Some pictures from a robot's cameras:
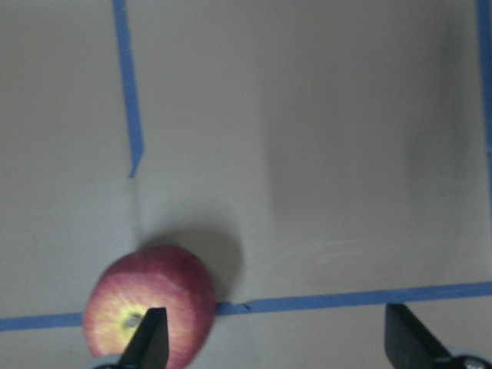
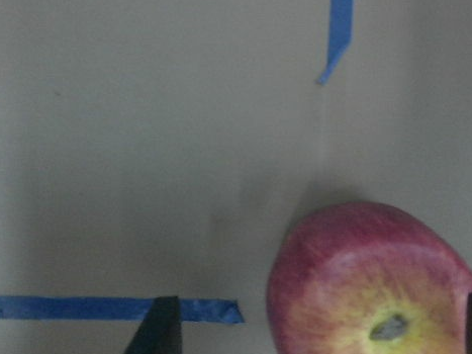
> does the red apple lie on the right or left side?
right
